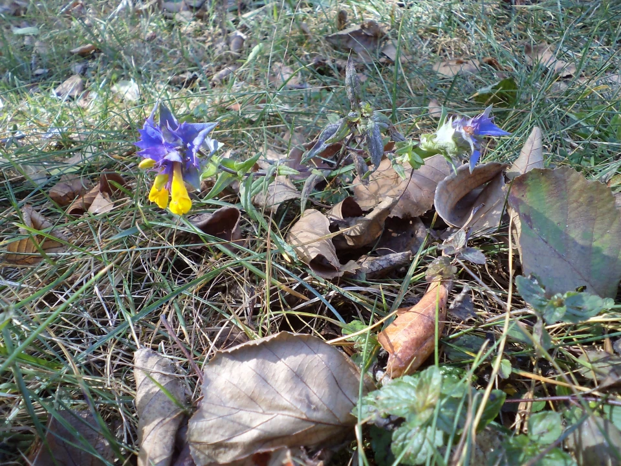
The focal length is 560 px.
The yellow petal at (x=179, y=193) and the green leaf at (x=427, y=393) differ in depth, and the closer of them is the green leaf.
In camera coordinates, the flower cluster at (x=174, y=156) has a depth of twenty-seven centimetres.
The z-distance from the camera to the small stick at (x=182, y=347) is twenty-five centimetres.
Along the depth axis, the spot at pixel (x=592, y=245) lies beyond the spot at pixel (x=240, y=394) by four centimetres.
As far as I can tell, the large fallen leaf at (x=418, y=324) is twenty-four centimetres from the camera.
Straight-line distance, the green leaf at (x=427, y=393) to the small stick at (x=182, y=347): eleven centimetres.
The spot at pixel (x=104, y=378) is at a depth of twenty-five centimetres.
